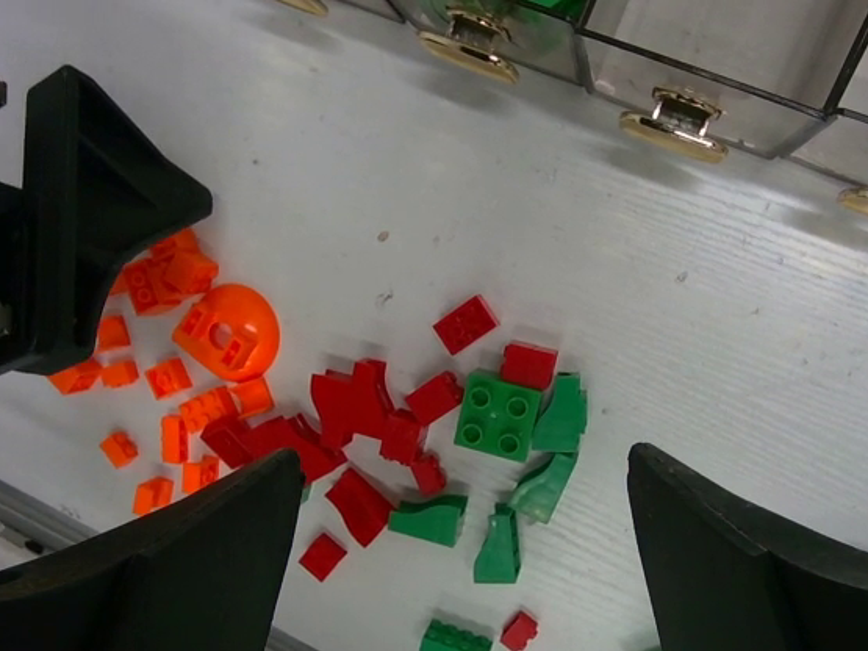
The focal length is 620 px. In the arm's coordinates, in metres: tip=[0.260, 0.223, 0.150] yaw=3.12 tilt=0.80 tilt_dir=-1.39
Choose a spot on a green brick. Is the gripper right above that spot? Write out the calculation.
Green brick: at (498, 410)
Where the gripper would land: (526, 402)
Offset right in the picture ≈ -0.011 m
Offset up in the picture ≈ -0.003 m
Picture right, in the arm's axes = (cos(yaw), sin(yaw)) = (cos(3.12), sin(3.12)) = (-1.000, 0.022)
Picture up, in the arm's axes = (-sin(yaw), cos(yaw)) = (-0.022, -1.000)
Move = offset right * picture right + offset up * picture up = -0.011 * (-1.000, 0.022) + (-0.003) * (-0.022, -1.000) = (0.011, 0.003) m
New position = tip + move = (0.260, 0.223) + (0.011, 0.003) = (0.271, 0.226) m
Length of the move = sqrt(0.011^2 + 0.003^2) = 0.011 m
Lined up (within 0.02 m)? 0.011 < 0.02, so yes
